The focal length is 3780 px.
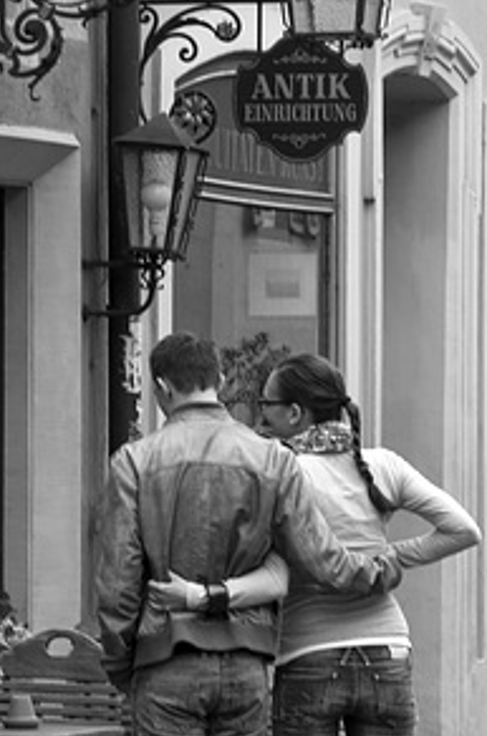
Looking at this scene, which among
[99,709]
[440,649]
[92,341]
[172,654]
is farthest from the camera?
[440,649]

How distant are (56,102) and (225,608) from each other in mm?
5382

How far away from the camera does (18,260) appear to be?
47.7 ft

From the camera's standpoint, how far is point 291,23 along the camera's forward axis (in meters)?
13.8

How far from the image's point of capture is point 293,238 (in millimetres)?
16796

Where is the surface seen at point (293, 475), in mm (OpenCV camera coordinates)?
(125, 266, 9378)

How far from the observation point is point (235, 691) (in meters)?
9.28

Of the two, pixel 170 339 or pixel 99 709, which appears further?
pixel 99 709

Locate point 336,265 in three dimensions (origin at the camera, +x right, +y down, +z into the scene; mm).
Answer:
(420, -460, 17008)

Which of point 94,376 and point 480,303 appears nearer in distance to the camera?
point 94,376

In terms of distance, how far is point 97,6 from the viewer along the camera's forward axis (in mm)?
14431

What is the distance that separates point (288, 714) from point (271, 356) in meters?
7.37

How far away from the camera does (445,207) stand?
18152mm

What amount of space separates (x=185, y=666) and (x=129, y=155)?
531 cm

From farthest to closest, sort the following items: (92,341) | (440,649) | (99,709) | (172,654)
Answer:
(440,649) → (92,341) → (99,709) → (172,654)

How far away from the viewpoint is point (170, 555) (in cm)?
933

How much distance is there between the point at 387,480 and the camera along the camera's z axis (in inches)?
380

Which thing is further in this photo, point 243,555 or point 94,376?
point 94,376

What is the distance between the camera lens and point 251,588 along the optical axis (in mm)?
9274

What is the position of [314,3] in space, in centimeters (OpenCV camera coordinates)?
(26, -133, 1373)

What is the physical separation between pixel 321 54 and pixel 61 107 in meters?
1.10

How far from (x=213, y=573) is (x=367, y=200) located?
8083 mm

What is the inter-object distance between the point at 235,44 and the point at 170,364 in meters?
6.32
